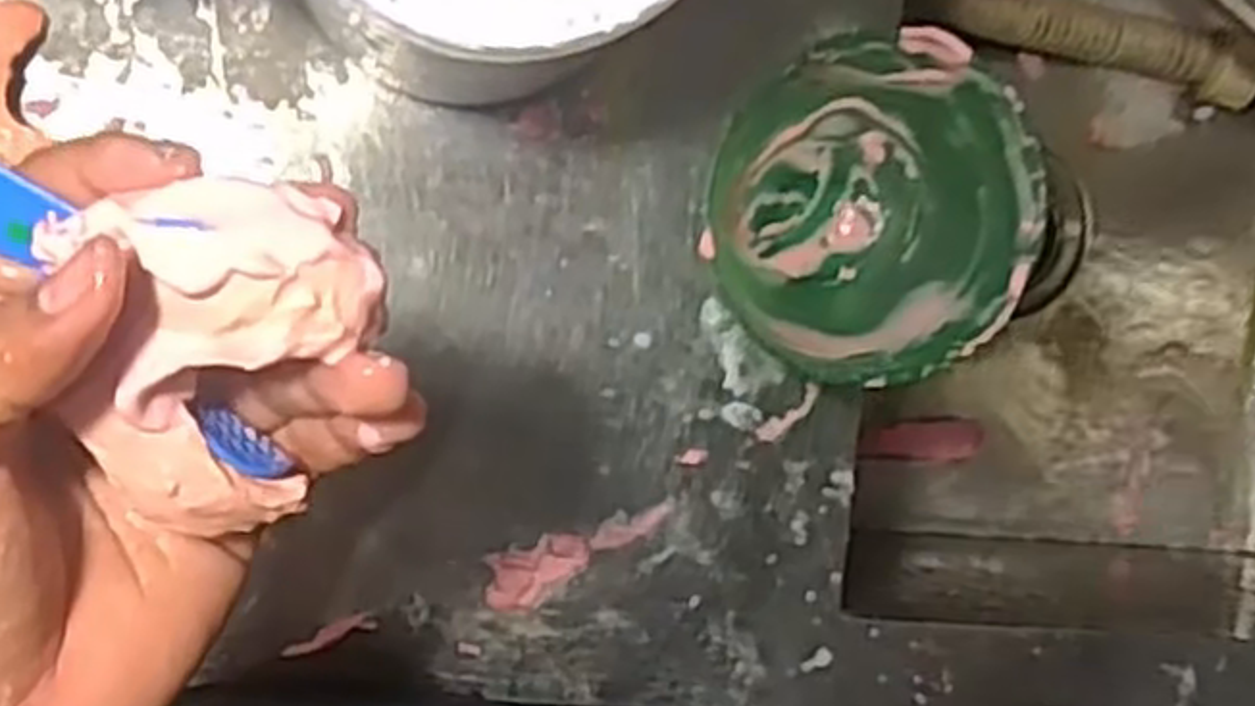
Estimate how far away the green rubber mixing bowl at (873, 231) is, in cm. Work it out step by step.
Opposite edges: (868, 31), (868, 388)
Physical size ≈ 13.7 cm
Size in the image = 388 - 31 = 357 px
Focal length ≈ 1340 px
Distance = focal length * physical size / size in the image = 1340 * 13.7 / 357 = 51.4 cm
